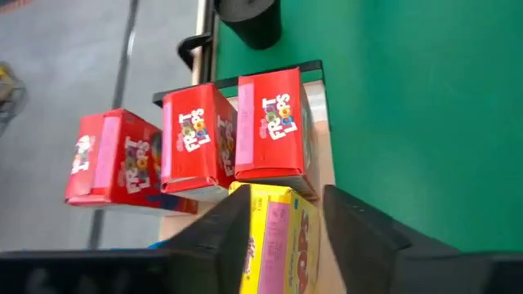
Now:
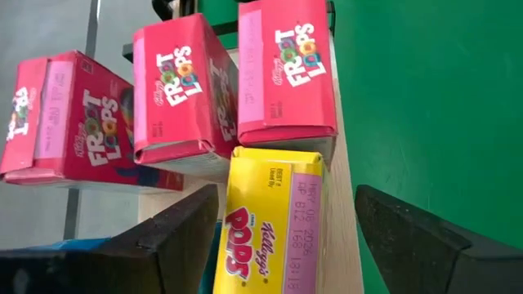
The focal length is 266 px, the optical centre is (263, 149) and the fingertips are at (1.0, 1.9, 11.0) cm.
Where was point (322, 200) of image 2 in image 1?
[292, 221]
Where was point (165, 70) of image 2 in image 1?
[185, 126]
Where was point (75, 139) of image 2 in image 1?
[119, 173]
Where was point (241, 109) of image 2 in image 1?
[237, 154]
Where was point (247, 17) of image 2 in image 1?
[243, 88]
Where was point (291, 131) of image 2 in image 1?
[271, 172]
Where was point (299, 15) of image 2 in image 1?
[279, 88]
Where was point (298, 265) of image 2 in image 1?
[271, 267]
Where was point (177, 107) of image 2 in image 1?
[193, 152]
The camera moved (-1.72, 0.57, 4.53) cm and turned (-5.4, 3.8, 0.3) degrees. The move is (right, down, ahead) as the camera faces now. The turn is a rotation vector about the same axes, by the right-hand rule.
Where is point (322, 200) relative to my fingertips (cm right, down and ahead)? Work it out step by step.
In image 1: (292, 221)
Lens distortion: small
Without the rotation = (292, 221) rotated by (5.4, -3.8, -0.3) degrees = (274, 194)
Disparity in x = 274 - 322 = -48 px
Pixels from centre = 274 - 263 = 11 px
Depth = (focal length × move right - pixels from centre × move ahead) / disparity = (266 × (-1.72) - 11 × 4.53) / (-48) = (-457.52 - 49.83) / (-48) = -507.35 / (-48) = 10.6 cm
Right of the camera = (x - centre x) × depth / focal length = (322 - 263) × 10.6 / 266 = 2.4 cm
Down from the camera = (y - centre y) × depth / focal length = (200 - 149) × 10.6 / 266 = 2.0 cm
Offset = (right, down, depth) - fingertips = (2.4, 2.0, 10.6) - (1.0, 1.9, 11.0) = (1.4, 0.1, -0.4) cm
Would the fingertips close on that exact spot? yes
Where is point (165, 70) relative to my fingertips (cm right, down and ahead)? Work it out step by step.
In image 1: (185, 126)
Lens distortion: small
Without the rotation = (185, 126) rotated by (5.4, -3.8, -0.3) degrees = (164, 100)
Disparity in y = 100 - 70 = 30 px
Pixels from centre = 100 - 149 = -49 px
Depth = (focal length × move down - pixels from centre × move ahead) / disparity = (266 × 0.57 - (-49) × 4.53) / 30 = (151.62 - (-221.97)) / 30 = 373.59 / 30 = 12.5 cm
Right of the camera = (x - centre x) × depth / focal length = (165 - 263) × 12.5 / 266 = -4.6 cm
Down from the camera = (y - centre y) × depth / focal length = (70 - 149) × 12.5 / 266 = -3.7 cm
Offset = (right, down, depth) - fingertips = (-4.6, -3.7, 12.5) - (1.0, 1.9, 11.0) = (-5.6, -5.6, 1.5) cm
Would the fingertips close on that exact spot? no
